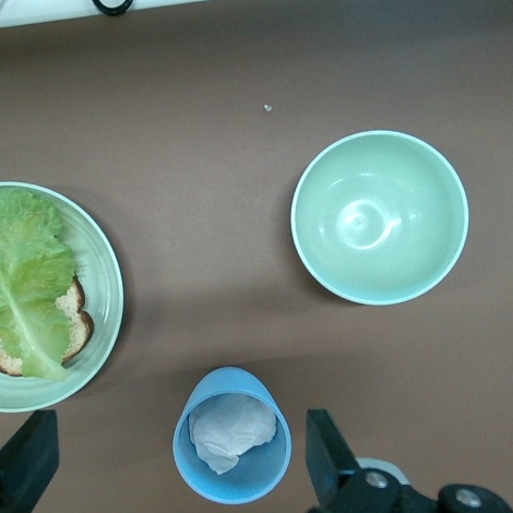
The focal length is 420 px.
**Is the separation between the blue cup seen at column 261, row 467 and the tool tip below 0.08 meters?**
Nope.

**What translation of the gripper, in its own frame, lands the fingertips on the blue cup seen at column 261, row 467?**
Right: 0.049 meters, down: 0.107 meters, forward: 0.143 meters.

